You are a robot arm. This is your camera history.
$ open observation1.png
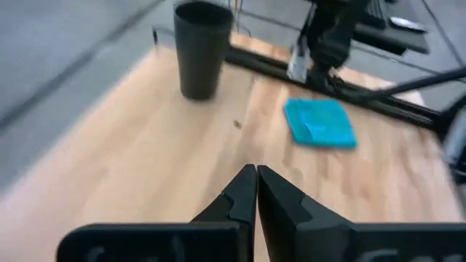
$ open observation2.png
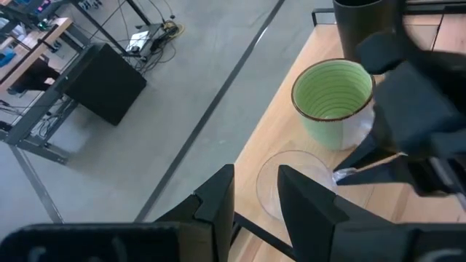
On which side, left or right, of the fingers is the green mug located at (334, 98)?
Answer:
Right
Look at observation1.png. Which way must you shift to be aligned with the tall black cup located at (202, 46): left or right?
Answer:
Left
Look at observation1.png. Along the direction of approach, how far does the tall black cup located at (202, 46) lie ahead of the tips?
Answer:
214 millimetres
